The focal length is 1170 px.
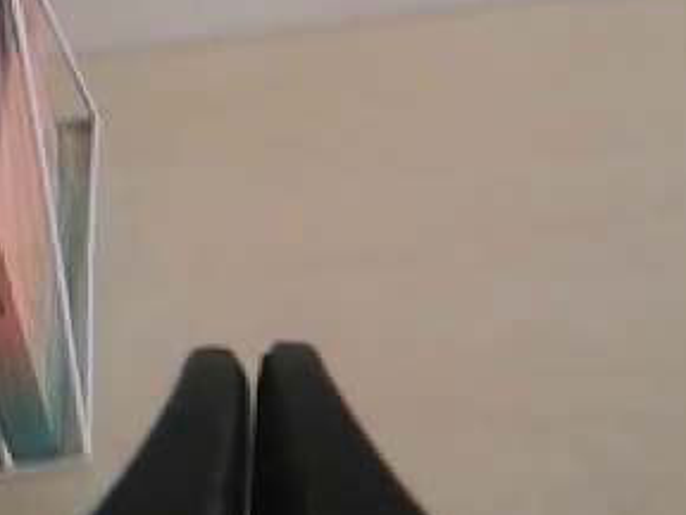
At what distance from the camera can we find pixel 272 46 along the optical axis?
0.607 metres

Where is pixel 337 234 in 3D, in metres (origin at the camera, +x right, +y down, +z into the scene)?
(-0.003, -0.010, 0.516)

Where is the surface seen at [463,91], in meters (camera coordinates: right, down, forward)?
(0.059, -0.081, 0.575)

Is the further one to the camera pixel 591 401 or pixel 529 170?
pixel 529 170

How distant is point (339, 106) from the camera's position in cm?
57.3

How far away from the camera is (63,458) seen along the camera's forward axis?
0.446 metres

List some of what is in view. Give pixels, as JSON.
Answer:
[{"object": "rack", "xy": [55, 108]}]

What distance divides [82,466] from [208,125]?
0.191m

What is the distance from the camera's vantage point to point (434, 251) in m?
0.507

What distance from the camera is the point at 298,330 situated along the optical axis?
1.583 feet

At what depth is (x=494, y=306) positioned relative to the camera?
1.596ft

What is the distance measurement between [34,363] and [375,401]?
13.1 centimetres

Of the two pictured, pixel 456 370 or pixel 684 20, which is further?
pixel 684 20

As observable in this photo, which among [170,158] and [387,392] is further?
[170,158]

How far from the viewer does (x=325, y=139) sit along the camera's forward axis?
558 millimetres

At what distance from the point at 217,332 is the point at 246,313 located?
15 mm

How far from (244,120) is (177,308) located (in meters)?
0.119

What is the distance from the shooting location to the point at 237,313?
0.489 meters
